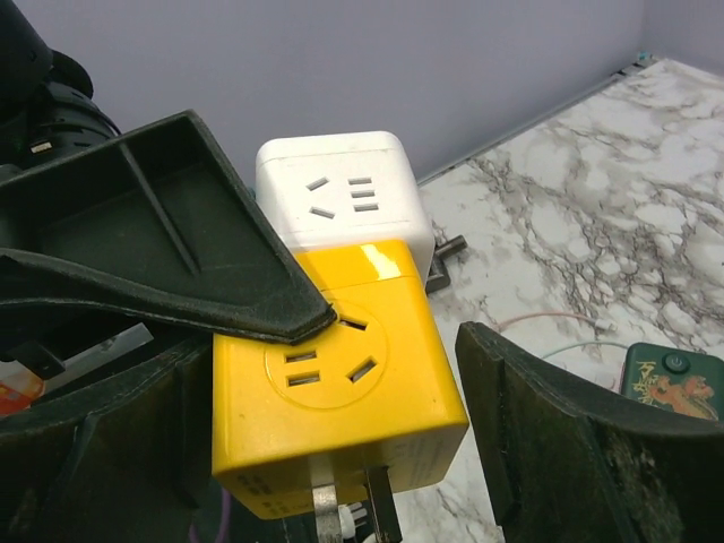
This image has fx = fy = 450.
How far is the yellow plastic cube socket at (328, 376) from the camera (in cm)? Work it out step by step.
True size ≈ 5.7 cm
Edge pixels: (214, 403), (443, 351)
Apparent size = sqrt((443 - 214)^2 + (403 - 351)^2) = 235 px
Depth = focal length * true size / apparent size = 450 * 5.7 / 235 = 10.9 cm
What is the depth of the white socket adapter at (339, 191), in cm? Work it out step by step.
True size ≈ 6.0 cm
Edge pixels: (256, 173), (423, 211)
Apparent size = sqrt((423 - 256)^2 + (211 - 173)^2) = 171 px
Depth = focal length * true size / apparent size = 450 * 6.0 / 171 = 15.8 cm
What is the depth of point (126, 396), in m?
0.085
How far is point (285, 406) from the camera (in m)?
0.102
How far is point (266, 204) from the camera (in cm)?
14.7
